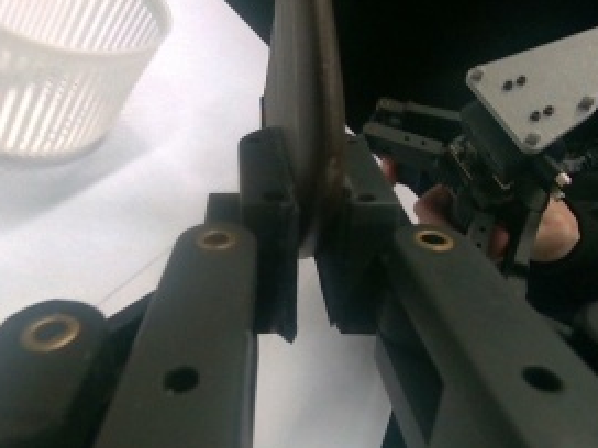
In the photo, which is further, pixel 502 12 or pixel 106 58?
pixel 502 12

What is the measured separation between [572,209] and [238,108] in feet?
0.982

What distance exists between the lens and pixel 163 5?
304 mm

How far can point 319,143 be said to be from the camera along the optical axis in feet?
0.289

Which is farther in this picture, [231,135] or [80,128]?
[231,135]

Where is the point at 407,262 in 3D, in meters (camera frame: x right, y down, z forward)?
(0.017, 0.006, 0.078)

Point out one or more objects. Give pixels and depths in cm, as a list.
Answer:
- basket (36, 51): 21.4 cm

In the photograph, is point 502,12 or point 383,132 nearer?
point 383,132

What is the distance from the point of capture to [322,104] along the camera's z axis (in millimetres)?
86

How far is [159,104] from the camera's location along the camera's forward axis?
39.6 centimetres

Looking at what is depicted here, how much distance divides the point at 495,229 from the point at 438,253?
20.5 centimetres

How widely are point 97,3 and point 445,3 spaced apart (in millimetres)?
923

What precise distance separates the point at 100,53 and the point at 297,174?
0.609ft

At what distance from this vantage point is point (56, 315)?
0.063 m

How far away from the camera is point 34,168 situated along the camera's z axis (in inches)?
11.09

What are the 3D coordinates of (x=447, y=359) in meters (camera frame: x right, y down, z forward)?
(0.019, 0.018, 0.064)

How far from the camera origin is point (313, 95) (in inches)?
3.41

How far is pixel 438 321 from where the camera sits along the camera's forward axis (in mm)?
66
